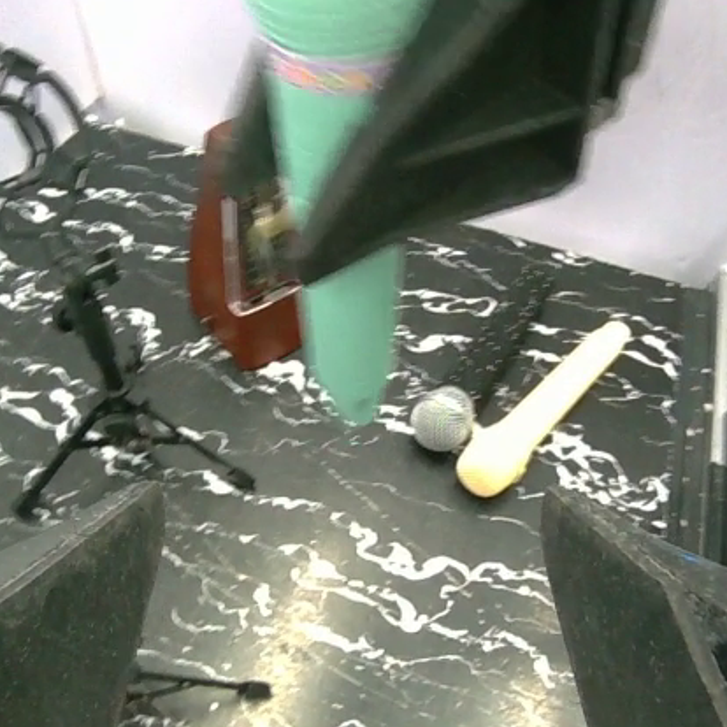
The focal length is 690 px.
Swiping the cream microphone away from the gripper: right or left, from the camera's view?
(A) right
(B) left
=> (A)
If someone looks at a mirrored copy of this photo, which side, right or left, should they search for the cream microphone?
(A) left
(B) right
=> (A)
